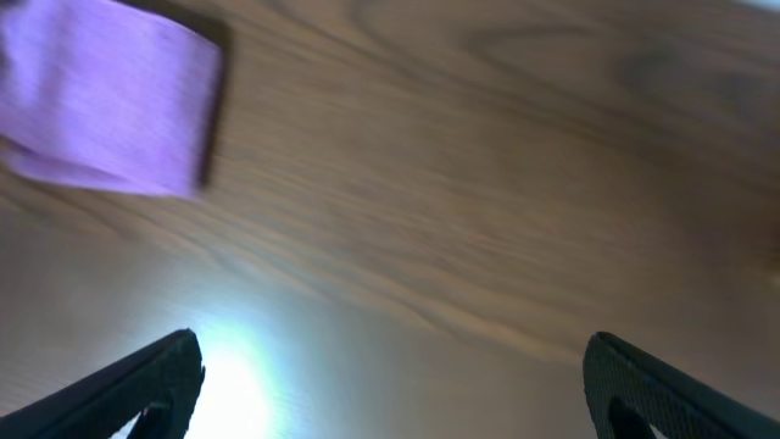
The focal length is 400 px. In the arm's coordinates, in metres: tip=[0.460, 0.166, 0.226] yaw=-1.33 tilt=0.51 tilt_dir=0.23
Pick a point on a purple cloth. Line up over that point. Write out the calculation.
Purple cloth: pixel (110, 71)
Going straight down, the gripper lands at: (385, 282)
Error right in the picture: about -0.218 m
Error up in the picture: about 0.166 m
Picture right, in the arm's axes = (cos(yaw), sin(yaw)) = (cos(-1.33), sin(-1.33)) = (0.238, -0.971)
Picture up, in the arm's axes = (-sin(yaw), cos(yaw)) = (0.971, 0.238)
Move = error right * picture right + error up * picture up = -0.218 * (0.238, -0.971) + 0.166 * (0.971, 0.238) = (0.109, 0.251) m
New position = tip + move = (0.460, 0.166) + (0.109, 0.251) = (0.569, 0.417) m
Length of the move = sqrt(0.109^2 + 0.251^2) = 0.274 m
Lined up to begin with (within 0.02 m)? 0.274 >= 0.02, so no
